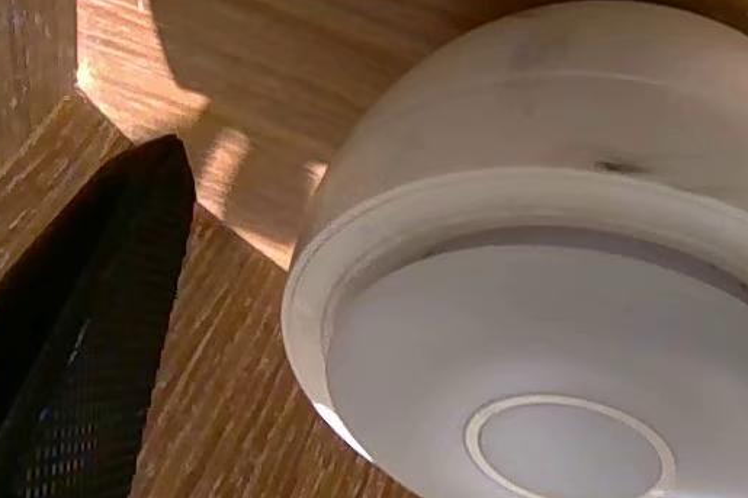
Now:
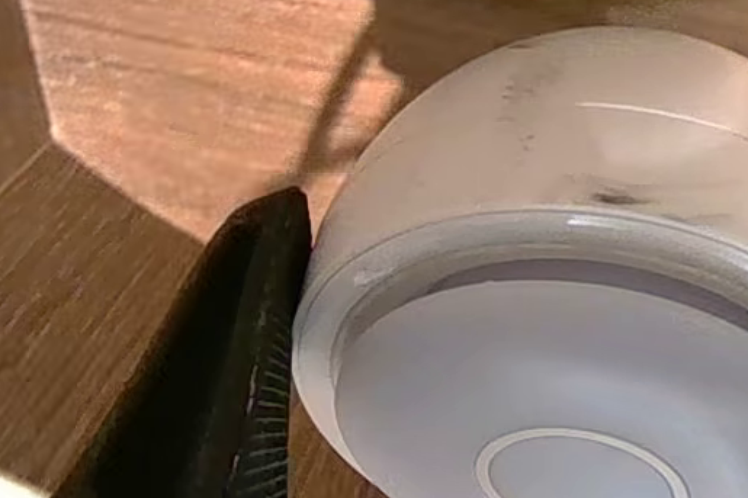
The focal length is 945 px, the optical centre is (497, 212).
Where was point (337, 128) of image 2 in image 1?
hidden
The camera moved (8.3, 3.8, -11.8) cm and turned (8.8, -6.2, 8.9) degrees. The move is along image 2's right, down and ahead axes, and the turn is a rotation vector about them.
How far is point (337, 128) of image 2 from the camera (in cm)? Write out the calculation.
In image 1: hidden, so can't triangulate
Estimated depth ≈ 27.1 cm
